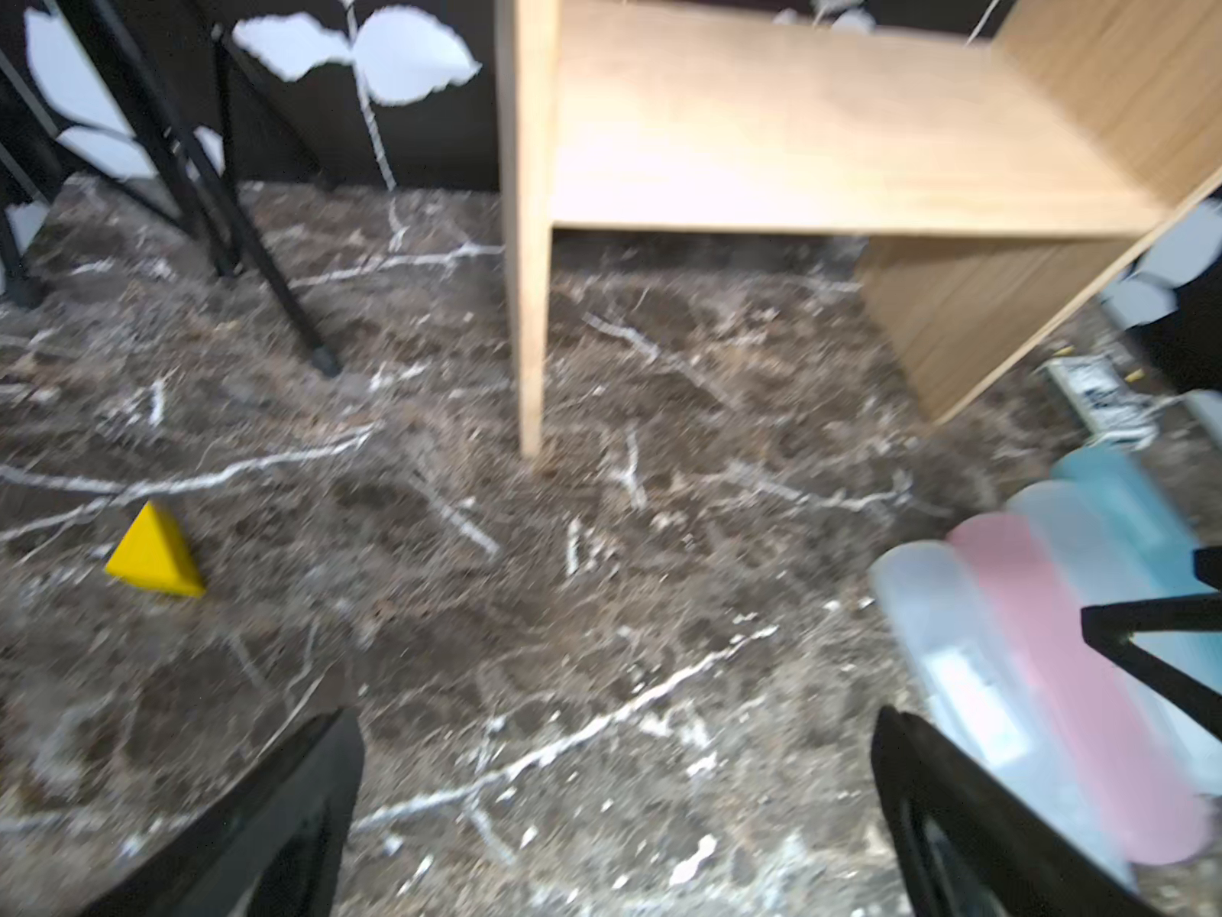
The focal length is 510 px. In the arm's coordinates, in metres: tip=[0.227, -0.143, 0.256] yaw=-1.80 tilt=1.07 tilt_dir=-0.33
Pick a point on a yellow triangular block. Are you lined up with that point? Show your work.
Yellow triangular block: pixel (150, 562)
Spot straight below the gripper: (548, 790)
Error right in the image: about -0.236 m
Error up in the image: about 0.102 m
Image right, in the arm's axes = (cos(yaw), sin(yaw)) = (cos(-1.80), sin(-1.80)) = (-0.227, -0.974)
Image up, in the arm's axes = (-sin(yaw), cos(yaw)) = (0.974, -0.227)
Move = error right * image right + error up * image up = -0.236 * (-0.227, -0.974) + 0.102 * (0.974, -0.227) = (0.153, 0.207) m
New position = tip + move = (0.227, -0.143) + (0.153, 0.207) = (0.380, 0.064) m
Distance to move = sqrt(0.153^2 + 0.207^2) = 0.257 m
Lined up (within 0.02 m)? 0.257 >= 0.02, so no
